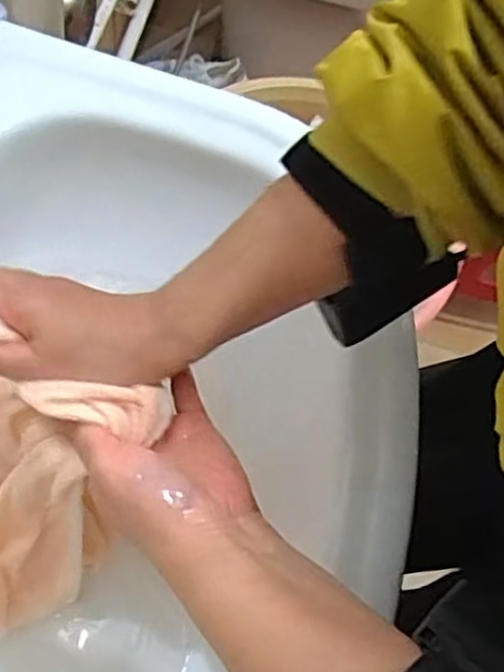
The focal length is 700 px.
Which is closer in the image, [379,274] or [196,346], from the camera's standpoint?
[196,346]

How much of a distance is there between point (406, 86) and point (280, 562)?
200 millimetres

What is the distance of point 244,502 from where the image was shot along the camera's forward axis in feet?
1.08

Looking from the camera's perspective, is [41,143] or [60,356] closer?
[60,356]

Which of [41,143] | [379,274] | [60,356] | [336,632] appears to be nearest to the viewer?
[336,632]

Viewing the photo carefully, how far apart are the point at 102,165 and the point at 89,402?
0.758 ft

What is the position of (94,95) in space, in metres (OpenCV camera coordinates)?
(-0.112, -0.166, 0.484)

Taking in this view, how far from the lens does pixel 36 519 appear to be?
410 mm

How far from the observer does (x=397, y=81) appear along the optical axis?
0.966 ft

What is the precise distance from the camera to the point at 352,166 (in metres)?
0.32

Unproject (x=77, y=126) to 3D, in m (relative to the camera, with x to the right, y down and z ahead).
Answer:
(-0.124, -0.146, 0.484)

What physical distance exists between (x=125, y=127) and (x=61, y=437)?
244 millimetres

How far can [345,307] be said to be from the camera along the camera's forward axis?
0.40 meters

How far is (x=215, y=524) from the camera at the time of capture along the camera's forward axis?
311mm

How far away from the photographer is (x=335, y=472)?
485 mm

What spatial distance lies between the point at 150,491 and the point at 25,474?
0.319ft

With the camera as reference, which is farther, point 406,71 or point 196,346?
point 196,346

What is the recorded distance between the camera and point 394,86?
29.5 cm

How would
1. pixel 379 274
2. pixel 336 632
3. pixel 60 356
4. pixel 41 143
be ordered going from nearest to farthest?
pixel 336 632
pixel 60 356
pixel 379 274
pixel 41 143

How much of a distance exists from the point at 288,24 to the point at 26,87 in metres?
1.37

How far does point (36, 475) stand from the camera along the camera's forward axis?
36.7 cm

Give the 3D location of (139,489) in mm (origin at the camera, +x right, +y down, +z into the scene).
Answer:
(-53, 71, 316)

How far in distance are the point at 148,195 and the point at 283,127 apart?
108 millimetres
